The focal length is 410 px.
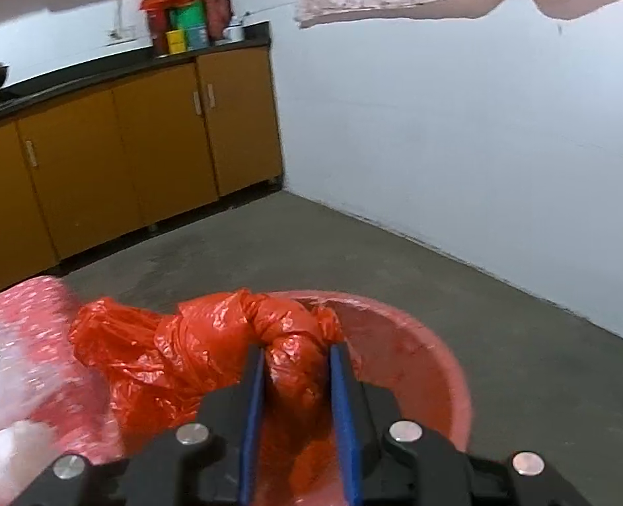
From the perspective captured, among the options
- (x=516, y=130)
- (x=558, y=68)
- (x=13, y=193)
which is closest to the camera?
(x=558, y=68)

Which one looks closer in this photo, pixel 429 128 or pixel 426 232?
pixel 429 128

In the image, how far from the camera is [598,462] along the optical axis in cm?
61.0

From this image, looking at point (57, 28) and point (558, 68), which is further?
point (57, 28)

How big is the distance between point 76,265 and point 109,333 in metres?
1.760

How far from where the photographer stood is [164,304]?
1.307m

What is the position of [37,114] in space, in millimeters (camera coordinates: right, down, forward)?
(-1054, -541, 1240)

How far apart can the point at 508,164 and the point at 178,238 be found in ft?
4.435

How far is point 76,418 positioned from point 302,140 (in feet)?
5.555

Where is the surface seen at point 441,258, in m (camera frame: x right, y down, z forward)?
(0.462, 0.019, 1.391)

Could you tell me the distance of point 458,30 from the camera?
0.996 m

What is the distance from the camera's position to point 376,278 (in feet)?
4.341

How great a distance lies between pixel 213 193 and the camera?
185.9cm

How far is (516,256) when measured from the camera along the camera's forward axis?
3.766ft

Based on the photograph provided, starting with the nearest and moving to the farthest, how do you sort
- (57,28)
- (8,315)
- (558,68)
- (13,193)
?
1. (8,315)
2. (558,68)
3. (13,193)
4. (57,28)

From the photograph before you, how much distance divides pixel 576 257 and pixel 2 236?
2026 millimetres

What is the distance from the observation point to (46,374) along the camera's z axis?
0.253 metres

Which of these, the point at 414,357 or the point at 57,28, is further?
the point at 57,28

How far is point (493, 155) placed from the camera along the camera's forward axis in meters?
1.086

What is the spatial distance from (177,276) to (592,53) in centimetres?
150.0

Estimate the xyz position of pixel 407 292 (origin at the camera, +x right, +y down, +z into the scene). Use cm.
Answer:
(30.0, 12.2, 124.1)

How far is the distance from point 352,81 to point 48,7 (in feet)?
5.286

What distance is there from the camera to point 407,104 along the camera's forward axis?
1.273 meters
